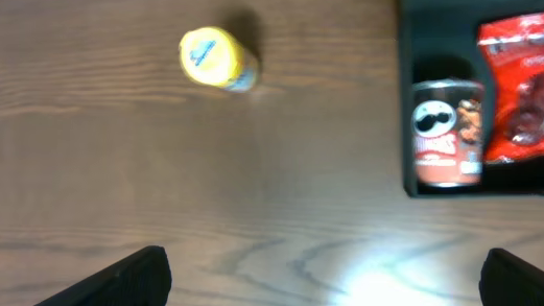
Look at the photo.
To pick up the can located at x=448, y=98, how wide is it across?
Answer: Approx. 0.068 m.
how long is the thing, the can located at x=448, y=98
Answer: Approx. 0.103 m.
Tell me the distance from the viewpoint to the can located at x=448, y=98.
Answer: Approx. 0.328 m.
